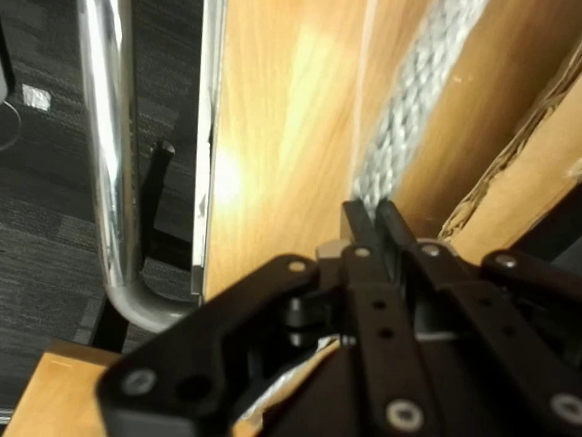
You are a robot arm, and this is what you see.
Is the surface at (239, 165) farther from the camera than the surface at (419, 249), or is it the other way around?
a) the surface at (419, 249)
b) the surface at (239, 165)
b
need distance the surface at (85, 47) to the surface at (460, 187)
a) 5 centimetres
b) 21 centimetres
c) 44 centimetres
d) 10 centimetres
b
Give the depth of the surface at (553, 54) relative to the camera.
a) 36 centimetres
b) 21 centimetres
b
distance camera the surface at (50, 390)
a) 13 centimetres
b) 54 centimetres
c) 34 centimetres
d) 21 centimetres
b
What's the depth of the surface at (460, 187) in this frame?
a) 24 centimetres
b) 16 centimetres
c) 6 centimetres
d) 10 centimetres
a
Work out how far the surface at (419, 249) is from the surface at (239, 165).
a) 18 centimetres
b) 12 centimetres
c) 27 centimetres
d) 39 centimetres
b
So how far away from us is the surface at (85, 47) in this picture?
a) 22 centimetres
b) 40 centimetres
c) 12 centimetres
a
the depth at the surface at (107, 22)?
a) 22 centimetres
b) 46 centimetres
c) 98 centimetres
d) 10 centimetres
a
